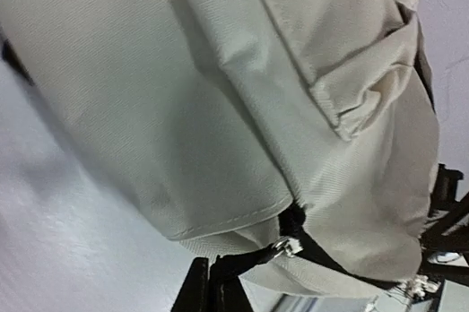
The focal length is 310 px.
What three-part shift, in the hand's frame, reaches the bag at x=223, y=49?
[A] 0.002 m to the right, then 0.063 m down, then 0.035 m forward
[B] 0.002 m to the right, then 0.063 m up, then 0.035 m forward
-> B
